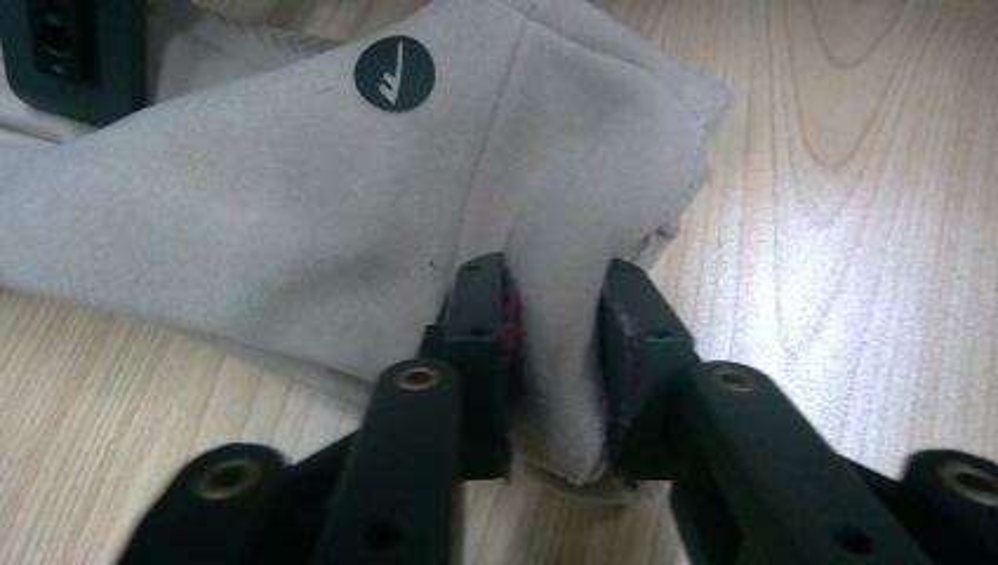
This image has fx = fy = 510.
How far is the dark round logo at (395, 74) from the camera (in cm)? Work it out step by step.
Physical size ≈ 1.4 cm
Edges: (356, 74), (434, 74)
Size in the image = 434 - 356 = 78 px
Depth = focal length · physical size / size in the image = 510 · 1.4 / 78 = 9.2 cm
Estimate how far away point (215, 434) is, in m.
0.118
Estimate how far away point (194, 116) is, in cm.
9.0
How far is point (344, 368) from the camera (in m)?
0.099
